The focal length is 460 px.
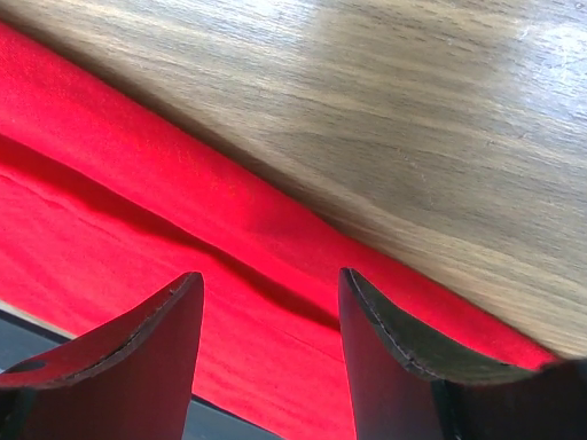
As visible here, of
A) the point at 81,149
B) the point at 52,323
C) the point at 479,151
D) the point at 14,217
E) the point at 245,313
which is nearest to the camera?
the point at 479,151

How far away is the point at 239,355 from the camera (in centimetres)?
25.9

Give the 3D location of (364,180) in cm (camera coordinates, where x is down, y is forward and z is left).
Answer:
(-1.3, 15.3, -2.4)

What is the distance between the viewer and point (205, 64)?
14.0 centimetres

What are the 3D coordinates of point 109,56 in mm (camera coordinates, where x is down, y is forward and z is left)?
(-54, 149, 61)

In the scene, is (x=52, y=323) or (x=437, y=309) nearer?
(x=437, y=309)

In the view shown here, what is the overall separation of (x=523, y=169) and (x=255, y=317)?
129mm

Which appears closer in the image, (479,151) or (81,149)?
(479,151)

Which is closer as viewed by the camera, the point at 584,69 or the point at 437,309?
the point at 584,69

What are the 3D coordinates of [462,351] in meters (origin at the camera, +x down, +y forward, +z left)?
(0.024, 0.081, -0.030)

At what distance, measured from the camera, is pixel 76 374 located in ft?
0.221

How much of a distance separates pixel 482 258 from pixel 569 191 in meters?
0.038

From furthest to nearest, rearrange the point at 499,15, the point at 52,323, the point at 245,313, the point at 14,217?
the point at 52,323, the point at 14,217, the point at 245,313, the point at 499,15

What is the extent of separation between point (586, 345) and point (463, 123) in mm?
110

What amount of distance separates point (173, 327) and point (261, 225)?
0.228 feet

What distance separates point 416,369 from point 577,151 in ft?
0.295

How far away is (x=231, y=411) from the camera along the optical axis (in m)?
0.324

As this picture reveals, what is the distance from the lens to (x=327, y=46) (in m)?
0.125

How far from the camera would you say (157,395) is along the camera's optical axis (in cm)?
9.4

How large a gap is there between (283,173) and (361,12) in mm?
62

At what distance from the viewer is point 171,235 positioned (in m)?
0.185

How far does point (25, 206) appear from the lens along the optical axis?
0.222 m

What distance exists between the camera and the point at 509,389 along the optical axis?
0.041 m
